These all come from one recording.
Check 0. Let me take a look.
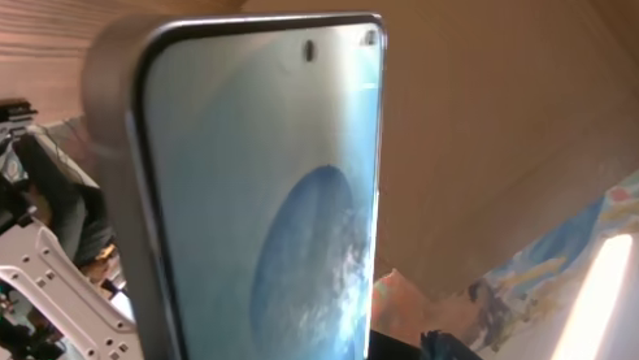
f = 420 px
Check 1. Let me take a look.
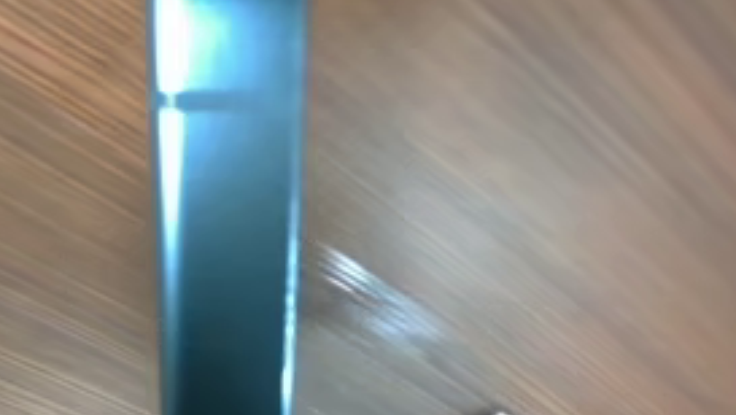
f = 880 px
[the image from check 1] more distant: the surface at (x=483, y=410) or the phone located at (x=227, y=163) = surface at (x=483, y=410)
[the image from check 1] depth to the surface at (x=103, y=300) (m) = 0.3
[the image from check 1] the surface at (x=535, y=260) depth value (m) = 0.4
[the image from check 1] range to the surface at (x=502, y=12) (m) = 0.3
